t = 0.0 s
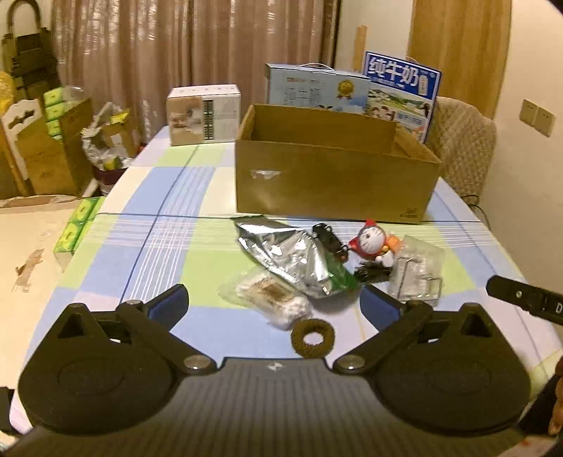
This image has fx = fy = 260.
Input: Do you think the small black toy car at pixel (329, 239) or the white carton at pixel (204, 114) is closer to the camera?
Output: the small black toy car
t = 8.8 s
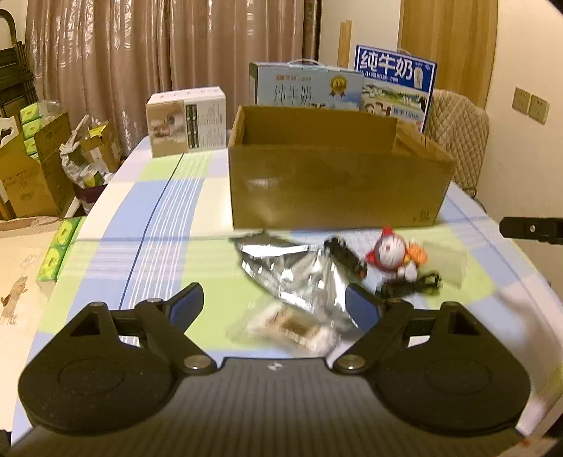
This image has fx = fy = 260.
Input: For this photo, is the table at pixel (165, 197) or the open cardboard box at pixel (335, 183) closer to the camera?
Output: the open cardboard box
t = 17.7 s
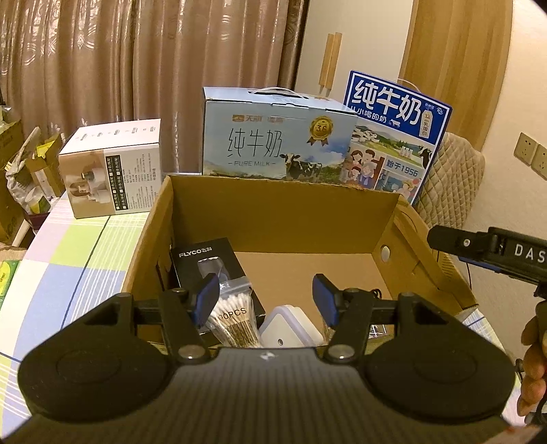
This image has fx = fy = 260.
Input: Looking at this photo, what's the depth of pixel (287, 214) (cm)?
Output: 35 centimetres
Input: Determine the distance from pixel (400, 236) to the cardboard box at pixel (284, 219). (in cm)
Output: 18 centimetres
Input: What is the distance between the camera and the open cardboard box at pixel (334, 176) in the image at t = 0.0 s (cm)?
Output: 38 centimetres
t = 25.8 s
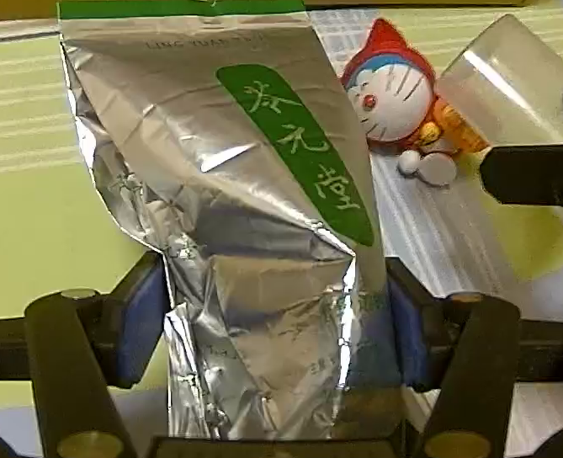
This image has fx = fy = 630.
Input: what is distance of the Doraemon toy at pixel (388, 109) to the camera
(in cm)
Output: 26 centimetres
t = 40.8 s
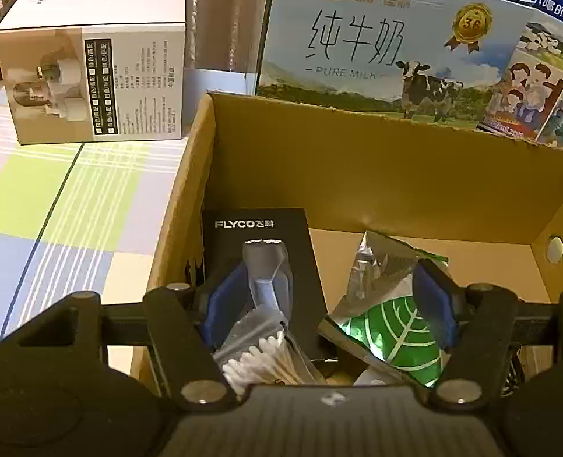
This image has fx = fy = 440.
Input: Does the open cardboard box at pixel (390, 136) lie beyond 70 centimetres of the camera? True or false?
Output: false
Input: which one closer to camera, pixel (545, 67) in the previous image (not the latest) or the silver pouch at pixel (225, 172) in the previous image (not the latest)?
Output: the silver pouch at pixel (225, 172) in the previous image (not the latest)
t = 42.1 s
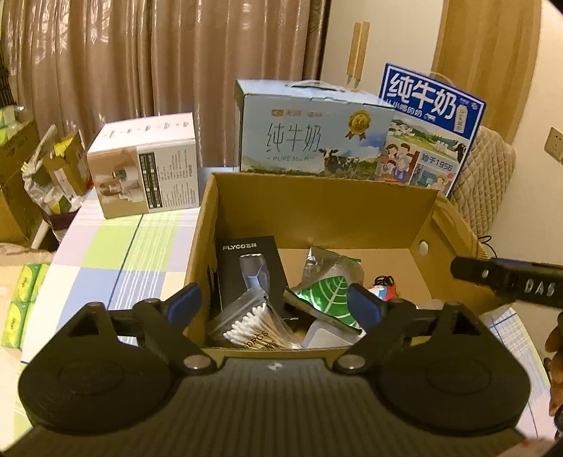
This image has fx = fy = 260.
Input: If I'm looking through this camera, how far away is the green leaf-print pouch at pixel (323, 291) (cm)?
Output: 25 centimetres
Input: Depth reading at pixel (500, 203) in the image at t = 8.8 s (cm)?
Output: 76 centimetres
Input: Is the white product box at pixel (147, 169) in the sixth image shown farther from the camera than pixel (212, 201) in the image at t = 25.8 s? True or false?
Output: true
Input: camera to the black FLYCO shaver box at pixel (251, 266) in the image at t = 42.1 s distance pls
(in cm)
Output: 31 centimetres
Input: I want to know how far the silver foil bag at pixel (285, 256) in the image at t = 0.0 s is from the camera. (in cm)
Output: 32 centimetres
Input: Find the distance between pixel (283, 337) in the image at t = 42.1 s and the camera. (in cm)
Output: 24 centimetres
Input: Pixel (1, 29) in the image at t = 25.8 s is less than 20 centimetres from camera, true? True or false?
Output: false
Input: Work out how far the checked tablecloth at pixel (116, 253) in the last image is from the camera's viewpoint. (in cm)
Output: 35 centimetres
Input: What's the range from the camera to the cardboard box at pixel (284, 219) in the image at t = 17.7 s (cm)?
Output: 35 centimetres
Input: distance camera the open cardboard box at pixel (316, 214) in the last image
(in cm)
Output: 35 centimetres
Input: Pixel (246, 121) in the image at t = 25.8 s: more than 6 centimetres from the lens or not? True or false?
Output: true
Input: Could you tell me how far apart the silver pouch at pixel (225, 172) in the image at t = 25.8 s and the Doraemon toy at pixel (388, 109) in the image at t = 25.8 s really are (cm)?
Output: 14 centimetres
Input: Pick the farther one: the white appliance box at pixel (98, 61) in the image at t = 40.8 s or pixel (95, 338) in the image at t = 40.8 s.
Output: the white appliance box at pixel (98, 61) in the image at t = 40.8 s
